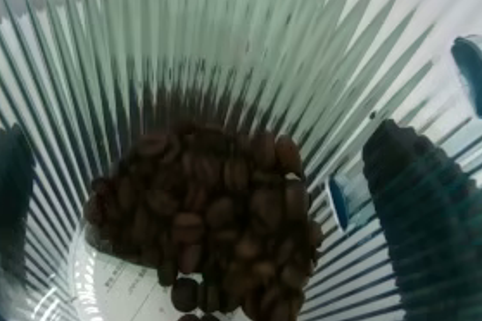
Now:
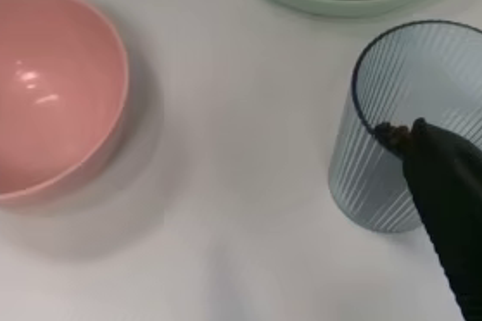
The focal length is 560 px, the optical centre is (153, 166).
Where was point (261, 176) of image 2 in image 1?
out of view
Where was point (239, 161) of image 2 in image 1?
out of view
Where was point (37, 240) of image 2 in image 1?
out of view
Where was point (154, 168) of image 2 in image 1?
out of view
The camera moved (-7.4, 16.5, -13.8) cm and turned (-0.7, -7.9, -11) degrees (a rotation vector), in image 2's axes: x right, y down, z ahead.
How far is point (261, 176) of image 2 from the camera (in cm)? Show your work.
Match in image 1: out of view, so can't triangulate
Estimated depth: about 36.6 cm
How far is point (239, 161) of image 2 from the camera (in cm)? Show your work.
Match in image 1: out of view, so can't triangulate
Estimated depth: about 37.2 cm
